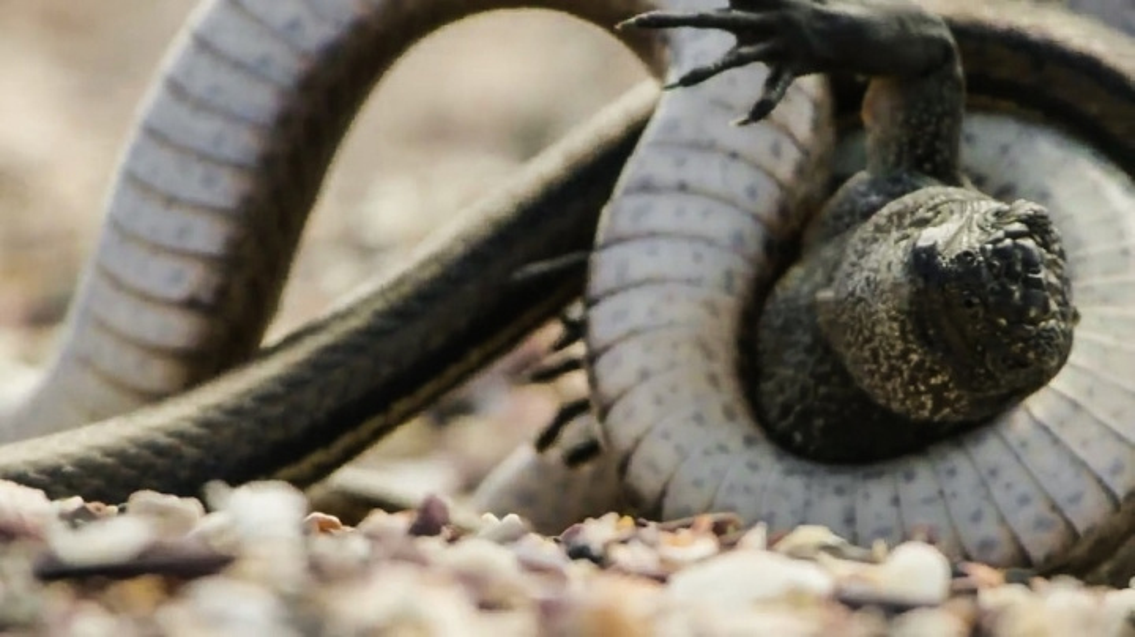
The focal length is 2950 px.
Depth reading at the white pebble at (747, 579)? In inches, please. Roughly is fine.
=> 11 in from the camera.
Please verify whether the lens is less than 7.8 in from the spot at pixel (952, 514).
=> No
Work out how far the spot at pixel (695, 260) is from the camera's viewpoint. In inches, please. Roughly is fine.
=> I'd estimate 17 in.
